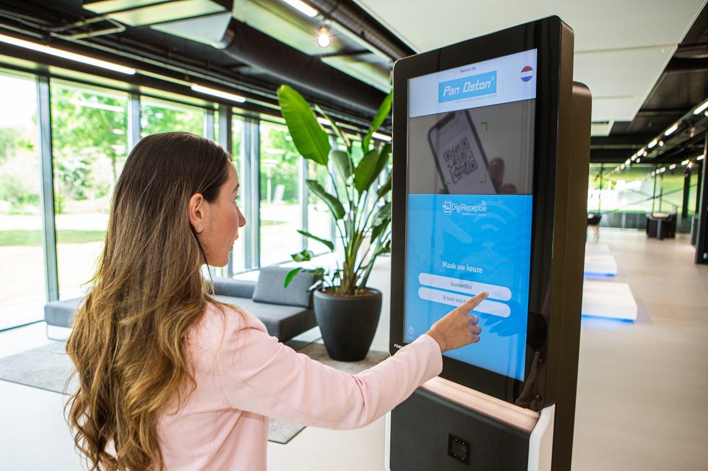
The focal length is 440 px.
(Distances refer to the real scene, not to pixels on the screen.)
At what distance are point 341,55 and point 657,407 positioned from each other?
529 centimetres

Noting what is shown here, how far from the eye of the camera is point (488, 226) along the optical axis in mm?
1278

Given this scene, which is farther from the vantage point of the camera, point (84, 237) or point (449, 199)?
point (84, 237)

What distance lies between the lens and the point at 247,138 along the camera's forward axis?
28.0ft

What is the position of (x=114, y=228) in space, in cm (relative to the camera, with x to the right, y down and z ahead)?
(-51, -2, 95)

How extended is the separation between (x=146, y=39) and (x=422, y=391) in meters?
5.47

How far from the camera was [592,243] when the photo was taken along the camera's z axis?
513 inches

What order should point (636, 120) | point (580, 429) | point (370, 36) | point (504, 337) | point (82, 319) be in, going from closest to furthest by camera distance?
point (82, 319)
point (504, 337)
point (580, 429)
point (370, 36)
point (636, 120)

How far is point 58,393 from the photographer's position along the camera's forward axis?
3.40 meters

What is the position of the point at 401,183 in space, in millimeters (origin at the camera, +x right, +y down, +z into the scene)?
(164, -179, 1522)

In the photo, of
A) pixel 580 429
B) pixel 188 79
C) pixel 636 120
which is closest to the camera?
pixel 580 429

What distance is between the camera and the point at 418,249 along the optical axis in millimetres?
1488

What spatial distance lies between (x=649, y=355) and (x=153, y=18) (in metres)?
5.48

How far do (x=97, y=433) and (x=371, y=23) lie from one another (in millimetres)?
4135

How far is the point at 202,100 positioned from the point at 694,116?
10905 mm

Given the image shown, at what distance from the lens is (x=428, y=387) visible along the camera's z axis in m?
1.51

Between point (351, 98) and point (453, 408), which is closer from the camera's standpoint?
point (453, 408)

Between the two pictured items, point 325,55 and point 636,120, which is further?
point 636,120

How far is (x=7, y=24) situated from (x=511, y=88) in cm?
480

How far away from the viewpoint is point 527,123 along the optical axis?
45.6 inches

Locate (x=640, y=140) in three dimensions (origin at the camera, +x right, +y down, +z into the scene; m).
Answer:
(9.43, -3.14, 14.55)

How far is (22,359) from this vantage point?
403 cm

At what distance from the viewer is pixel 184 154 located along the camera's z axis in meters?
0.93
